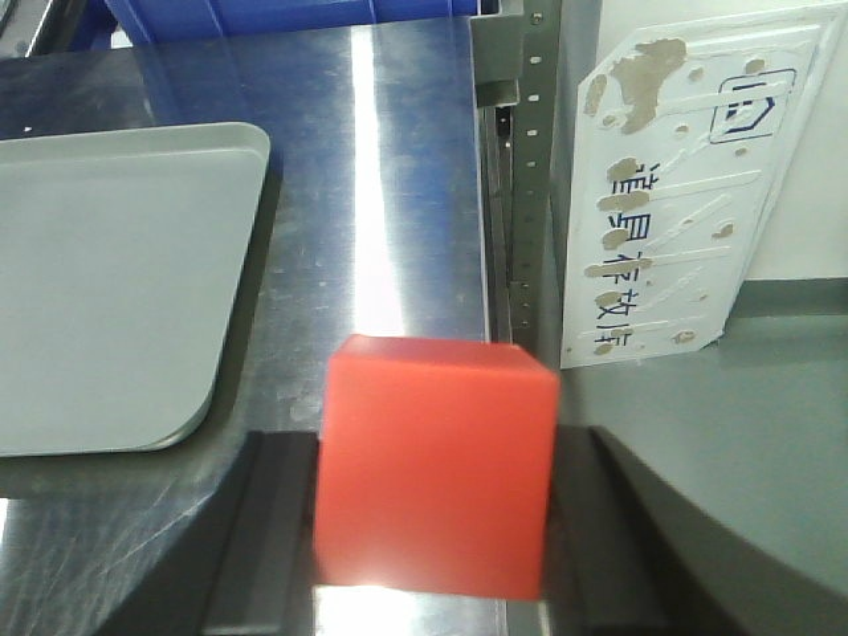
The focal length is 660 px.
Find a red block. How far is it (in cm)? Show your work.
Location: (436, 457)
Edge pixels: (318, 455), (550, 475)
Size in pixels = √((550 − 318)² + (475 − 455)²) = 233 px
Real size ≈ 3.3 cm
Depth = focal length × real size / size in pixels = 660 × 3.3 / 233 = 9.3 cm
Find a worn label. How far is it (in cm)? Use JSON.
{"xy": [676, 199], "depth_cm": 92.6}
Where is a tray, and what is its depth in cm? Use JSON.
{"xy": [119, 278], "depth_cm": 38.4}
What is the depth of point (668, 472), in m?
1.07
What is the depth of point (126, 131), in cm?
45.0
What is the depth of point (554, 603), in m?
0.09
